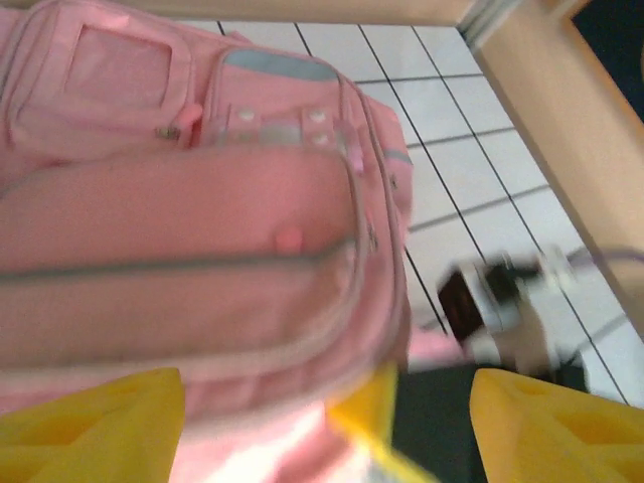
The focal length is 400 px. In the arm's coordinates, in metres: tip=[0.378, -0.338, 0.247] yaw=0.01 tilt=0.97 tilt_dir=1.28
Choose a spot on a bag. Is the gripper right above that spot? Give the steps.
Bag: at (219, 281)
Spot straight below the gripper: (239, 408)
Error right in the image ≈ -0.012 m
Error up in the image ≈ 0.060 m
Image right, in the arm's axes = (cos(yaw), sin(yaw)) = (cos(0.01), sin(0.01)) = (1.000, 0.010)
Image up, in the arm's axes = (-sin(yaw), cos(yaw)) = (-0.010, 1.000)
Move = error right × image right + error up × image up = -0.012 × (1.000, 0.010) + 0.060 × (-0.010, 1.000) = (-0.013, 0.060) m
New position = tip + move = (0.378, -0.338) + (-0.013, 0.060) = (0.365, -0.278) m
Length of the move = √((-0.013)² + 0.060²) = 0.061 m
Lined up (within 0.02 m)? 0.061 ≥ 0.02, so no
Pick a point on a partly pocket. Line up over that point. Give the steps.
Partly pocket: at (104, 90)
Spot straight below the gripper: (239, 408)
Error right in the image ≈ -0.107 m
Error up in the image ≈ 0.230 m
Image right, in the arm's axes = (cos(yaw), sin(yaw)) = (cos(0.01), sin(0.01)) = (1.000, 0.010)
Image up, in the arm's axes = (-sin(yaw), cos(yaw)) = (-0.010, 1.000)
Move = error right × image right + error up × image up = -0.107 × (1.000, 0.010) + 0.230 × (-0.010, 1.000) = (-0.109, 0.229) m
New position = tip + move = (0.378, -0.338) + (-0.109, 0.229) = (0.269, -0.109) m
Length of the move = √((-0.109)² + 0.229²) = 0.254 m
Lined up already (within 0.02 m)? 0.254 ≥ 0.02, so no
